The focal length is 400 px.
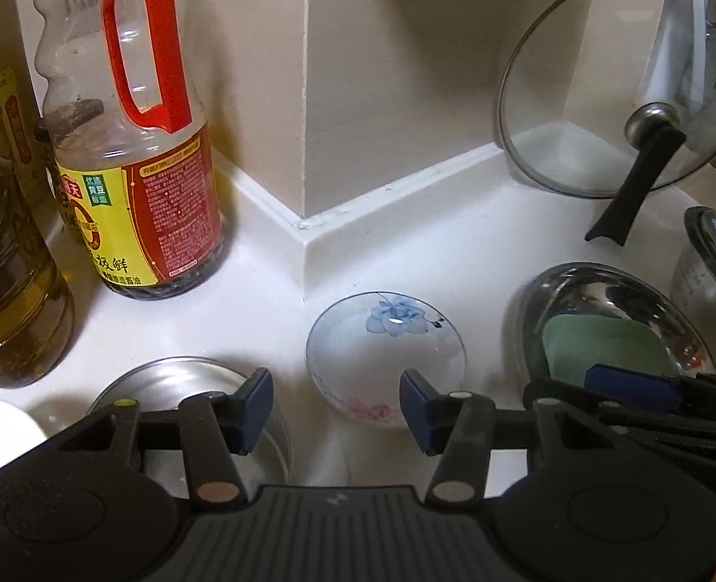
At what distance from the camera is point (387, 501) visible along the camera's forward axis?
5.9cm

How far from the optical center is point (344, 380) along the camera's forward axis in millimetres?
254

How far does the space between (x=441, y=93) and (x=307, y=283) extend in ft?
0.592

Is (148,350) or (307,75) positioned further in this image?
(148,350)

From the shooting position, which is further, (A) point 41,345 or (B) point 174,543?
(A) point 41,345

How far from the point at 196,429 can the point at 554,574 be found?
76mm

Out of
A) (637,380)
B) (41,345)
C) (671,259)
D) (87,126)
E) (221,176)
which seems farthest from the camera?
(671,259)

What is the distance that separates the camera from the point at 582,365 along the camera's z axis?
25.8cm

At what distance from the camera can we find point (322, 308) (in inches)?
11.55

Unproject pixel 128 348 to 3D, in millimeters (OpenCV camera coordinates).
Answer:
(-162, 42, 251)

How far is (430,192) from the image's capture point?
1.101 ft

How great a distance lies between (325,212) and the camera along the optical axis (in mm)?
278

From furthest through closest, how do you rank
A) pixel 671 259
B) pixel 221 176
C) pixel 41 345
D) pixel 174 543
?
pixel 671 259
pixel 221 176
pixel 41 345
pixel 174 543

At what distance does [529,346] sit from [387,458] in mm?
117

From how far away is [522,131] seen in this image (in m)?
0.433

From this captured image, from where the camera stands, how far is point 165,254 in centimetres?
25.3

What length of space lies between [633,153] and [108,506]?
24.88 inches

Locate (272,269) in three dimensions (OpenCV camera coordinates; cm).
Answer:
(-6.7, -1.7, 30.8)

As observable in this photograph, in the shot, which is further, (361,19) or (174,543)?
(361,19)

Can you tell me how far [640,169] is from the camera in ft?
1.032

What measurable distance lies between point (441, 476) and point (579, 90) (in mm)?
598

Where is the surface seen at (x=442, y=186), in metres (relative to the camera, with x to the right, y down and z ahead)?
(0.075, -0.092, 0.345)

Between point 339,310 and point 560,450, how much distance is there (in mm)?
217
